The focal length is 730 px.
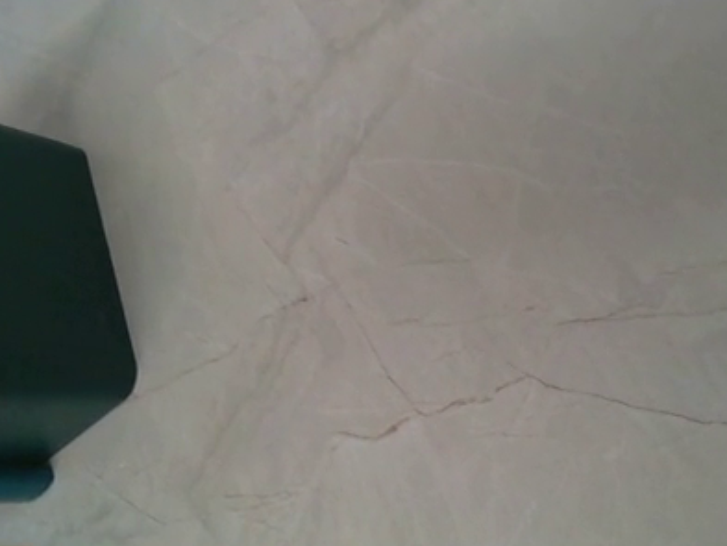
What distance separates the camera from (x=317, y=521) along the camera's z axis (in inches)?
8.81

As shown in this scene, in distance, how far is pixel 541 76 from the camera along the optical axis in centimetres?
19.5

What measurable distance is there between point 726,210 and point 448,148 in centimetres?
7.9

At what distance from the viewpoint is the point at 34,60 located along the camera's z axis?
377 mm

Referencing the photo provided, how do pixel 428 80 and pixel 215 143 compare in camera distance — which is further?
pixel 215 143

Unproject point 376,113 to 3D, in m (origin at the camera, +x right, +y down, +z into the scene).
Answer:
(0.004, -0.050, 0.230)

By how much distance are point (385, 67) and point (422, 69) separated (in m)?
0.015

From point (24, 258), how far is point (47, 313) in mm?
24

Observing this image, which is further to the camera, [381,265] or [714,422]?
[381,265]

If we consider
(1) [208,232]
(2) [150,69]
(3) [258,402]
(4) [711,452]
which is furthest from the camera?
(2) [150,69]

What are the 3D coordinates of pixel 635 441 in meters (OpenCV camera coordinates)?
(0.064, 0.040, 0.166)

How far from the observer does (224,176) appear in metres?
0.272

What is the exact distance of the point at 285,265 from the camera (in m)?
0.246

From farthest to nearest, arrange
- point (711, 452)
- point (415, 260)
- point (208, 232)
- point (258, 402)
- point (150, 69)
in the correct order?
point (150, 69)
point (208, 232)
point (258, 402)
point (415, 260)
point (711, 452)

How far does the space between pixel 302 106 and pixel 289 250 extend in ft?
0.162

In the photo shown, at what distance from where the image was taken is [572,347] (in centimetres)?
17.9

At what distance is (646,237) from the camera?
0.171 meters

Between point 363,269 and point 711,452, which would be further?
point 363,269

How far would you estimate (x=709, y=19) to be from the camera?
0.169m

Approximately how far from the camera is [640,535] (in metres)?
0.162

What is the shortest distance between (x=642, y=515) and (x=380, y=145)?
0.130 meters

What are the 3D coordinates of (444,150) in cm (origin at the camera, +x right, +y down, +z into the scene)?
(2.4, -3.5, 21.1)

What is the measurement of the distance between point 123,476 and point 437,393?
0.152m
